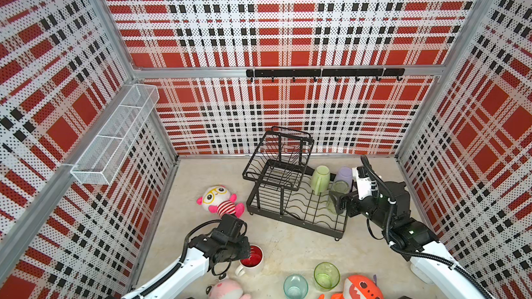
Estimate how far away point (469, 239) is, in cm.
82.9
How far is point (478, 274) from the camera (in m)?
0.79
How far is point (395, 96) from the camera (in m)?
1.02
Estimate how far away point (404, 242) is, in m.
0.53
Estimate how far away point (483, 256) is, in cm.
77.2
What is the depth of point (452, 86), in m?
0.91
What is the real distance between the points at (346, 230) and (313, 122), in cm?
53.3
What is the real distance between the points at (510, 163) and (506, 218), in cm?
16.0
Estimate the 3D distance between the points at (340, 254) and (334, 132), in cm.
59.9
